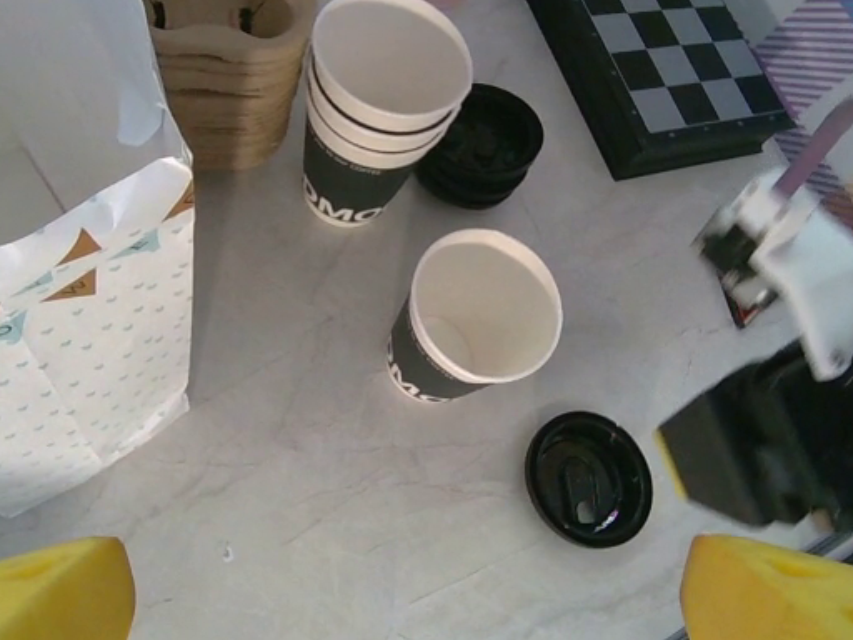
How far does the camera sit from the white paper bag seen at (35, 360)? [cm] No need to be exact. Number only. 20
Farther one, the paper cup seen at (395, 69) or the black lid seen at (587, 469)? black lid
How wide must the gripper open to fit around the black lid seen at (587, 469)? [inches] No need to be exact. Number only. 4
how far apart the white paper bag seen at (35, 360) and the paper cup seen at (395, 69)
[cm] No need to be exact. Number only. 25
